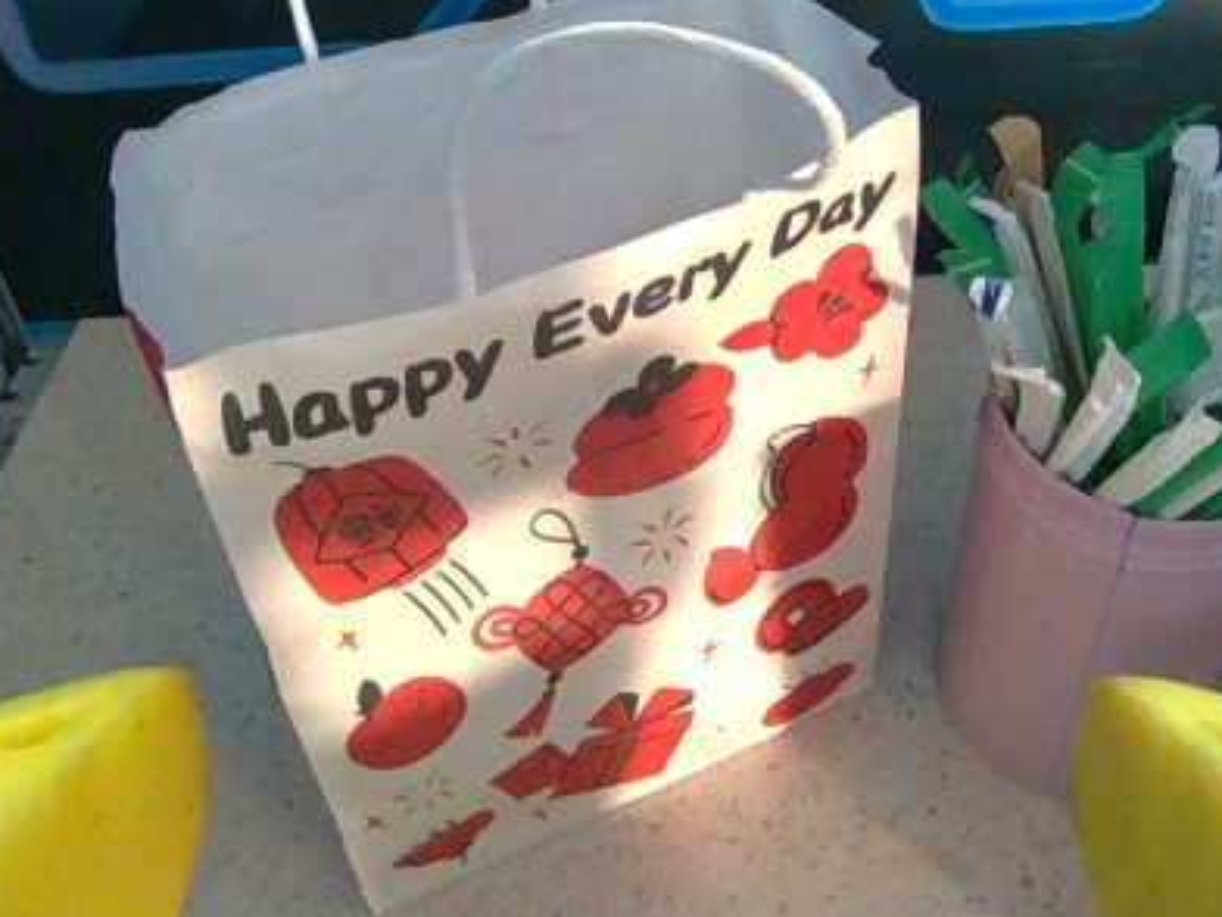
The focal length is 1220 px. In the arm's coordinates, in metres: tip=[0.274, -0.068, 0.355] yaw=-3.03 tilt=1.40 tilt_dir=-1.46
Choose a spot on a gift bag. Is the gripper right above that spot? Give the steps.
Gift bag: pixel (515, 310)
Going straight down, the gripper lands: below the image
Gap right in the image ≈ -0.031 m
Gap up in the image ≈ 0.172 m
Image right, in the arm's axes = (cos(yaw), sin(yaw)) = (cos(-3.03), sin(-3.03)) = (-0.994, -0.111)
Image up, in the arm's axes = (-sin(yaw), cos(yaw)) = (0.111, -0.994)
Move = gap right × image right + gap up × image up = -0.031 × (-0.994, -0.111) + 0.172 × (0.111, -0.994) = (0.050, -0.168) m
Goal = tip + move = (0.274, -0.068) + (0.050, -0.168) = (0.324, -0.236) m
Distance to move = √(0.050² + (-0.168)²) = 0.175 m
Lined up (within 0.02 m)? 0.175 ≥ 0.02, so no
